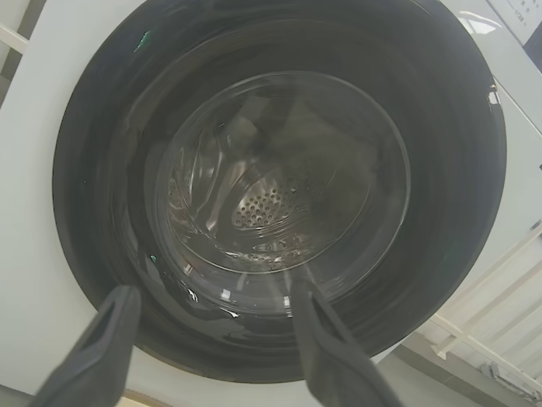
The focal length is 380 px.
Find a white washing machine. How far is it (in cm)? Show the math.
Location: (258, 126)
Endpoints: (13, 80), (509, 245)
Span in the image = √((509 - 13)² + (245 - 80)²) = 523 px
Actual span ≈ 61.4 cm
Depth = focal length × actual span / span in the image = 380 × 61.4 / 523 = 44.6 cm
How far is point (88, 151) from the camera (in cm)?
36.1
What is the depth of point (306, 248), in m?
0.525
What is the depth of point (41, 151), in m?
0.382
